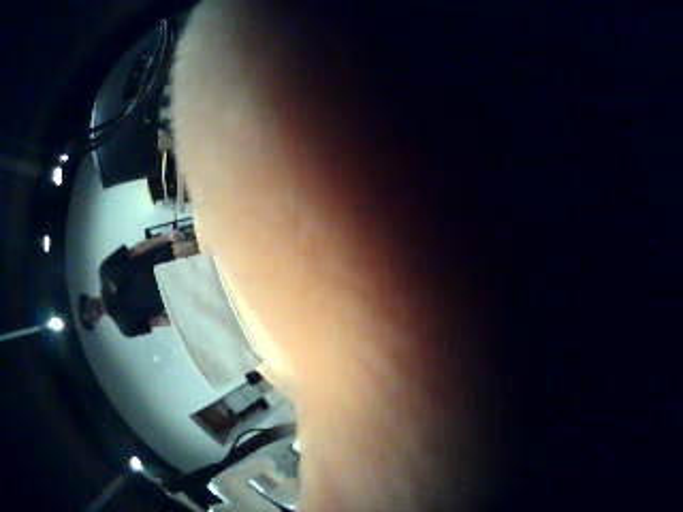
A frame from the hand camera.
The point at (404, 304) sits 0.069 meters from the camera.
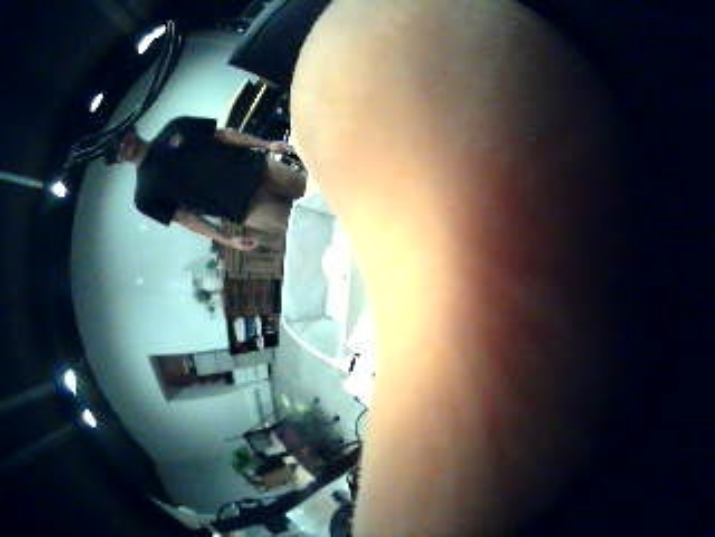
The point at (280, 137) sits 1.948 meters from the camera.
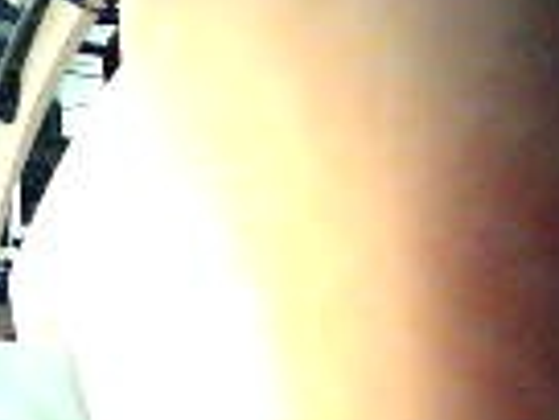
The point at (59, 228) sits 0.423 meters from the camera.
